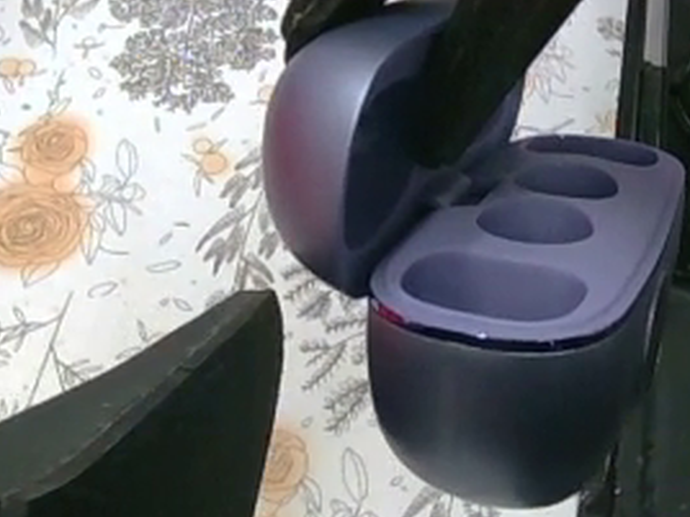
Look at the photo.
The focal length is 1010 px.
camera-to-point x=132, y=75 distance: 47.6cm
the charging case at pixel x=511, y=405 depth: 9.6cm
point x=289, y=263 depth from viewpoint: 42.6cm
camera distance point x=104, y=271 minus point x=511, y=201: 30.1cm
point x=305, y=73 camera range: 10.3cm
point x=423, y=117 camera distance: 11.4cm
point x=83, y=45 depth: 48.6cm
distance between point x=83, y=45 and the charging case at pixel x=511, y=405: 42.9cm
